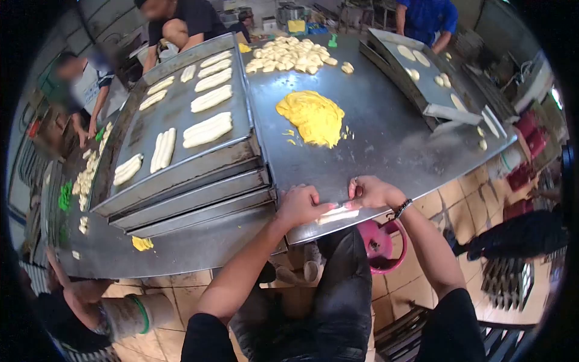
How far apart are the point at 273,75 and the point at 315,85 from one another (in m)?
0.172

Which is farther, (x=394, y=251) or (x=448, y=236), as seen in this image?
(x=448, y=236)

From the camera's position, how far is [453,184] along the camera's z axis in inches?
54.07

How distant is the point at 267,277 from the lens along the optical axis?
83.6 centimetres

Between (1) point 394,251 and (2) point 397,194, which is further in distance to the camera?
(1) point 394,251

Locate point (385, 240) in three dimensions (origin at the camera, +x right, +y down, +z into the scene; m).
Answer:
(0.458, 0.281, 0.768)

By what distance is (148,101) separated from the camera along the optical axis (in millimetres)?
440

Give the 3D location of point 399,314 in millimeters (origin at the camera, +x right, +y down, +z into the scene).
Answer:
(806, 971, 911)

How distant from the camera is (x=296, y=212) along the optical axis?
34.3 cm

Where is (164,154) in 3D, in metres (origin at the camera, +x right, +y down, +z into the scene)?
(-0.238, -0.052, 0.294)

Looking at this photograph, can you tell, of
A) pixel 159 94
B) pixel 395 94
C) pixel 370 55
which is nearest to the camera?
pixel 159 94

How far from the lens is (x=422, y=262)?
0.256m

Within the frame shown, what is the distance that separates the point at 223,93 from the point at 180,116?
0.408 ft

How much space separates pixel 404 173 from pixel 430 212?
1.194 m

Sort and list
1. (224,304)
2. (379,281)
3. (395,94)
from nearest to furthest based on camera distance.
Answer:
1. (224,304)
2. (395,94)
3. (379,281)

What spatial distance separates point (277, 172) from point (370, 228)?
1.853 feet

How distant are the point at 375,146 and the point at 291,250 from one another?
904 mm

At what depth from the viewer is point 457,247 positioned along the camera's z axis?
1017mm

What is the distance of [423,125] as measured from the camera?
20.97 inches

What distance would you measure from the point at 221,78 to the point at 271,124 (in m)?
0.202

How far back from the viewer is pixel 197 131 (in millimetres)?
301

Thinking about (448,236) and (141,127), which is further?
(448,236)

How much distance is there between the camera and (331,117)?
20.47 inches
